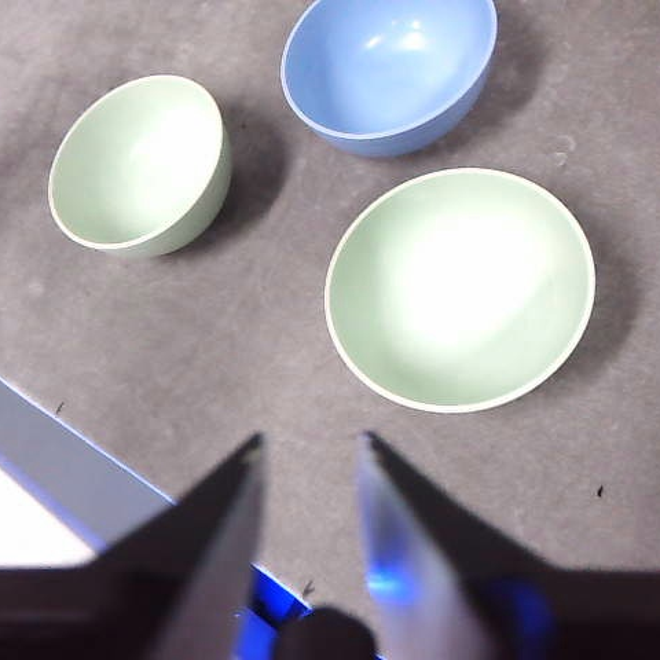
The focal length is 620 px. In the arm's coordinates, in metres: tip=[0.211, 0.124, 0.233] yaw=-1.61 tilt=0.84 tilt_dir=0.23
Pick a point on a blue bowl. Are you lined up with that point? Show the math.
Blue bowl: at (389, 68)
Where the gripper would land if lowered vertically: (430, 545)
Error right in the picture ≈ -0.004 m
Error up in the picture ≈ 0.321 m
Picture right, in the arm's axes = (cos(yaw), sin(yaw)) = (cos(-1.61), sin(-1.61)) = (-0.039, -0.999)
Picture up, in the arm's axes = (-sin(yaw), cos(yaw)) = (0.999, -0.039)
Move = error right · picture right + error up · picture up = -0.004 · (-0.039, -0.999) + 0.321 · (0.999, -0.039) = (0.321, -0.009) m
New position = tip + move = (0.211, 0.124) + (0.321, -0.009) = (0.532, 0.115) m
Distance to move = √(0.321² + (-0.009)²) = 0.321 m
Lined up (within 0.02 m)? 0.321 ≥ 0.02, so no
